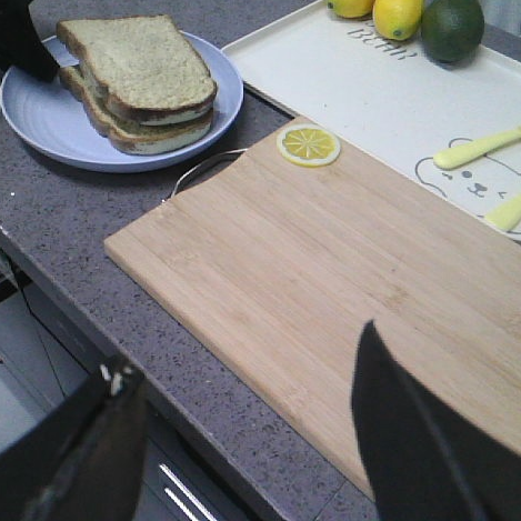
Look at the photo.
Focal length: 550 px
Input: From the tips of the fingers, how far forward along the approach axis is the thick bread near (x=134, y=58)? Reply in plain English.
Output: Close to 43.1cm.
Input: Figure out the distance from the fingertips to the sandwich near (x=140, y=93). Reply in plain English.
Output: 40.2cm away.
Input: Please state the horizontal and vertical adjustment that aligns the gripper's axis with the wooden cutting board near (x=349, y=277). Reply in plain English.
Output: Move the gripper 8.0cm right and 9.6cm down.
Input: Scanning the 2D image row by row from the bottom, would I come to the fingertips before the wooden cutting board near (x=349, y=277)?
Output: Yes.
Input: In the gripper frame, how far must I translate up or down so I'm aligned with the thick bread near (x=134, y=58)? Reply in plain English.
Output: Just 5.2cm up.
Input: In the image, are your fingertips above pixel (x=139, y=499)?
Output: Yes.
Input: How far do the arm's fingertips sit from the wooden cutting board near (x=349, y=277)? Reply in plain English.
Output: I'd put it at 30.0cm.
